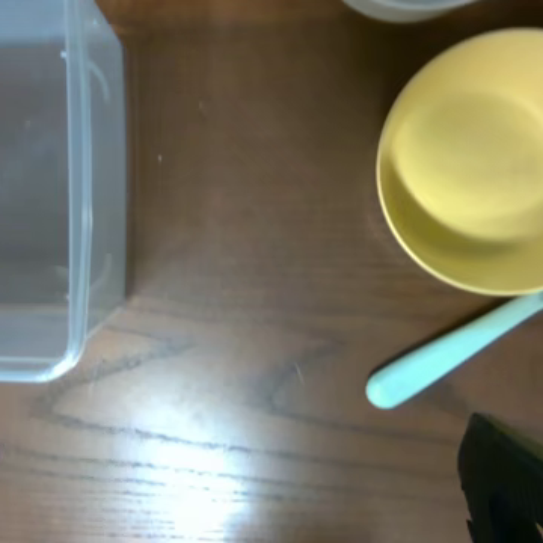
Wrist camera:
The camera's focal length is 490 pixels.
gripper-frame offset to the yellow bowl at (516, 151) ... 0.158 m to the right, 0.020 m up, 0.193 m forward
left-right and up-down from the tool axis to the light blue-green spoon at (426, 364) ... 0.115 m to the right, 0.091 m down
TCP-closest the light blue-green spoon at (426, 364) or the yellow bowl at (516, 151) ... the light blue-green spoon
